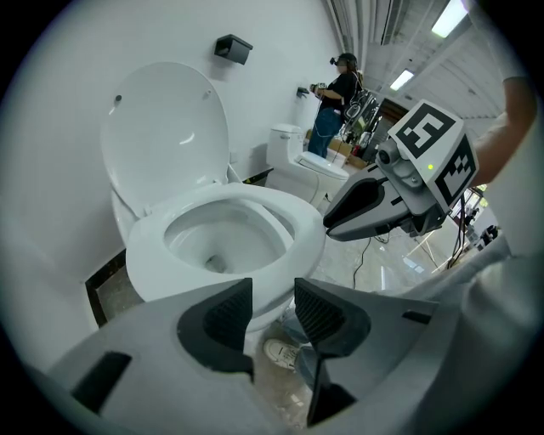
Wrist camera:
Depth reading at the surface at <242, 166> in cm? 111.2 centimeters
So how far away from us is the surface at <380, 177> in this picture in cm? 13.3 centimeters
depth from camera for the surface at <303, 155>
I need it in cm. 98.0 centimeters
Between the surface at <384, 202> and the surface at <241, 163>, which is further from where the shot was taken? the surface at <241, 163>
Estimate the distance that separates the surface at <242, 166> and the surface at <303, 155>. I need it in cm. 53.7 centimeters
